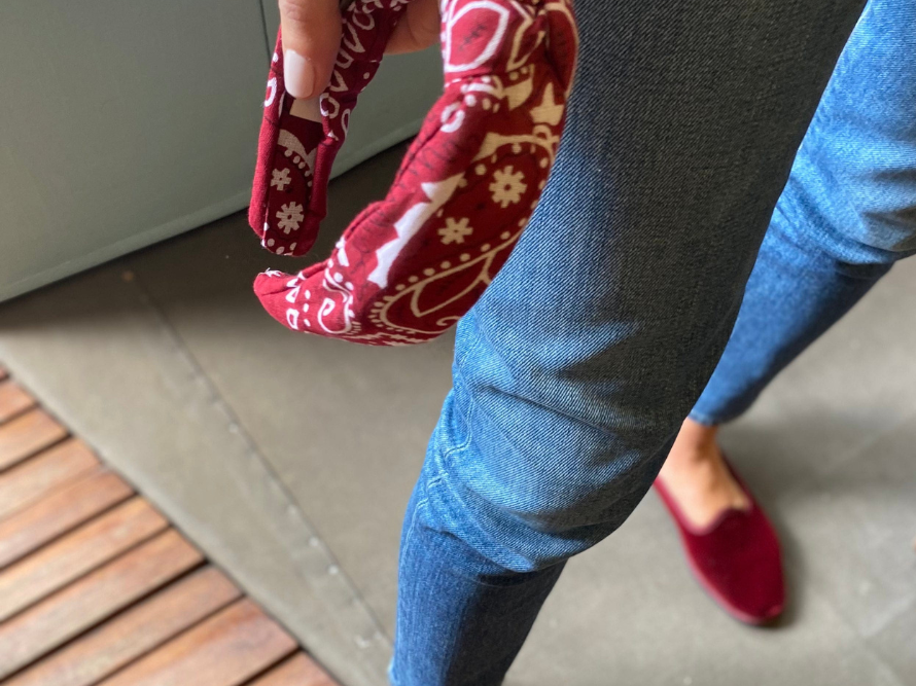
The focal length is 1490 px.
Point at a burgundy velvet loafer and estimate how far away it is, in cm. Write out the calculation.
Position in the image: (735, 557)
Endpoints: (658, 478), (775, 617)
Span in pixels = sqrt((775 - 658)^2 + (617 - 478)^2) = 182 px
Actual span: about 18.0 cm
Distance = focal length * actual span / span in pixels = 1490 * 18.0 / 182 = 147.4 cm
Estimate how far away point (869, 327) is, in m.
1.69
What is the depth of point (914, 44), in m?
1.03
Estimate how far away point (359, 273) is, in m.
0.80
